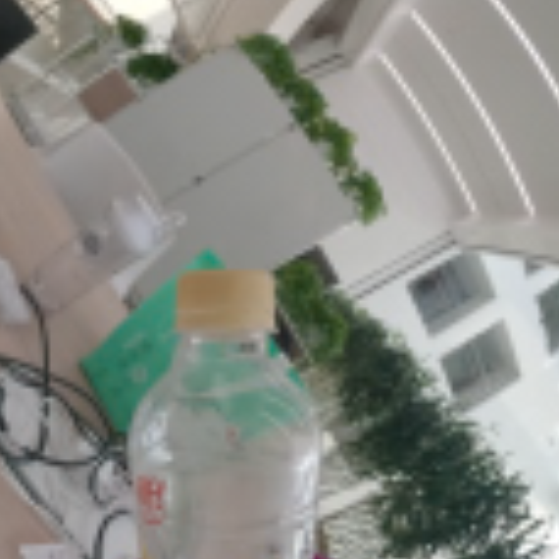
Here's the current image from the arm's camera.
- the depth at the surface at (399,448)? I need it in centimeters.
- 325.0 centimeters
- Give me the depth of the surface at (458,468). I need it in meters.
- 2.651 meters
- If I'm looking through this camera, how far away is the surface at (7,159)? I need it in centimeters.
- 71.0 centimeters
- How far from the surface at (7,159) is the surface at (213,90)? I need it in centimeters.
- 234.4 centimeters
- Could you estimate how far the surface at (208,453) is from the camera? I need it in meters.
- 0.089 meters
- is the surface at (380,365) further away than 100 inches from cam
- yes
